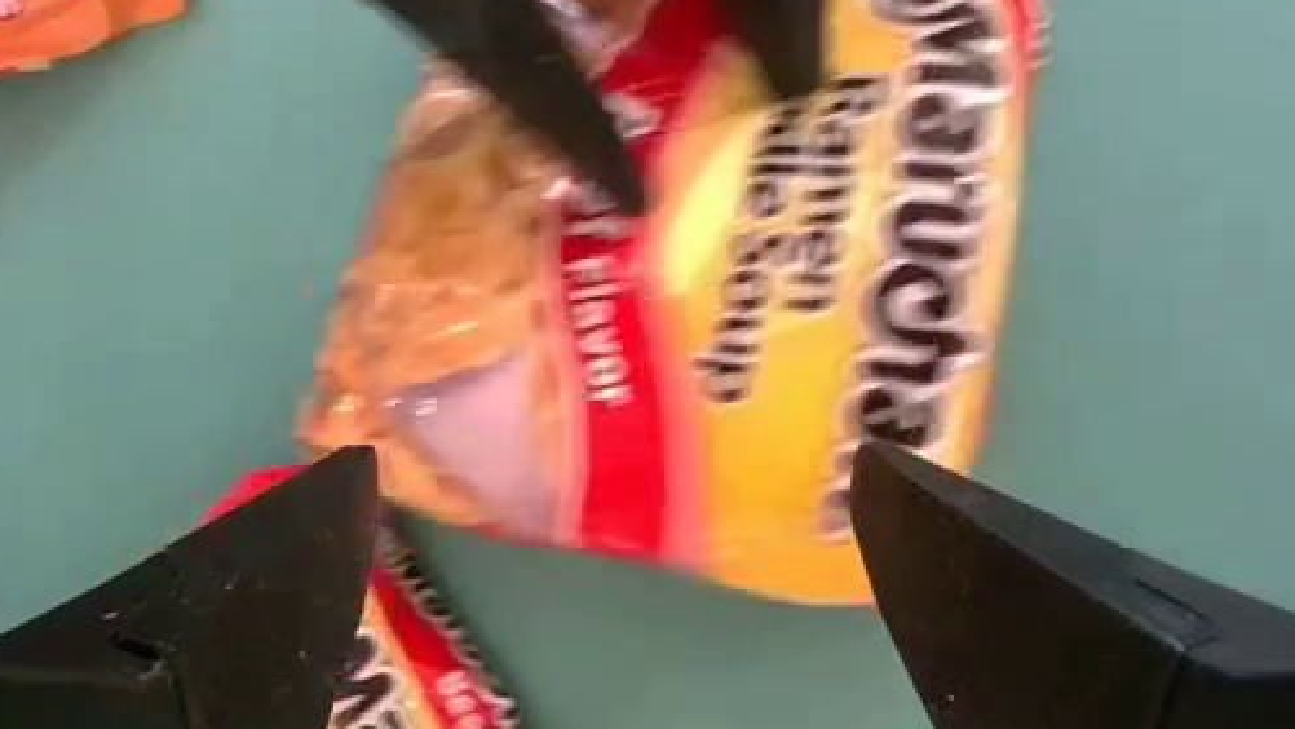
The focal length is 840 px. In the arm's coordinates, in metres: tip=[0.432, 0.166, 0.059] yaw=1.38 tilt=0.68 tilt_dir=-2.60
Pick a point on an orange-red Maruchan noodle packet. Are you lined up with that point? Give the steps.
Orange-red Maruchan noodle packet: pixel (616, 378)
Where the gripper would land if lowered vertically: (700, 490)
Error right in the image: about -0.013 m
Error up in the image: about 0.018 m
Image right, in the arm's axes = (cos(yaw), sin(yaw)) = (cos(1.38), sin(1.38)) = (0.190, 0.982)
Image up, in the arm's axes = (-sin(yaw), cos(yaw)) = (-0.982, 0.190)
Move = error right * image right + error up * image up = -0.013 * (0.190, 0.982) + 0.018 * (-0.982, 0.190) = (-0.020, -0.009) m
Goal = tip + move = (0.432, 0.166) + (-0.020, -0.009) = (0.412, 0.157) m
Distance to move = sqrt((-0.020)^2 + (-0.009)^2) = 0.022 m
Lined up (within 0.02 m)? 0.022 >= 0.02, so no
